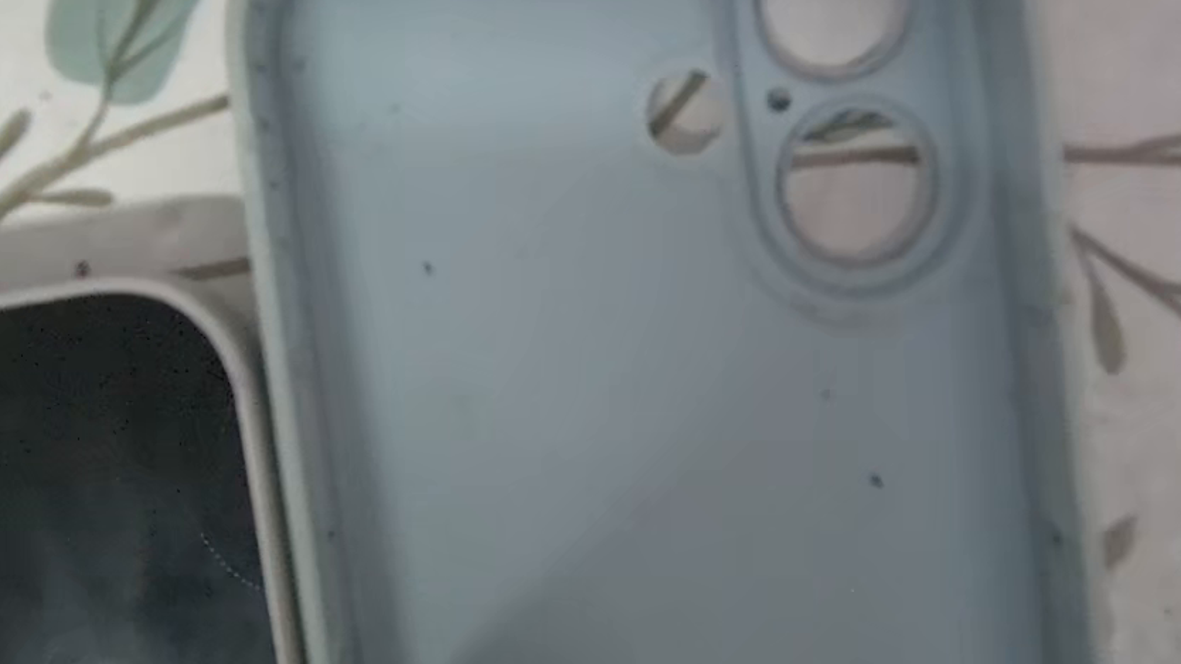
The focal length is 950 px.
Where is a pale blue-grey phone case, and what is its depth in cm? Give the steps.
Position in the image: (687, 466)
Endpoints: (297, 553), (1076, 463)
Apparent size = √((1076 - 297)² + (553 - 463)²) = 784 px
True size ≈ 8.0 cm
Distance = focal length · true size / apparent size = 950 · 8.0 / 784 = 9.7 cm
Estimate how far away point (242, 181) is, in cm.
9.6
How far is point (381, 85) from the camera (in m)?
0.098
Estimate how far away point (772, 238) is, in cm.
9.7
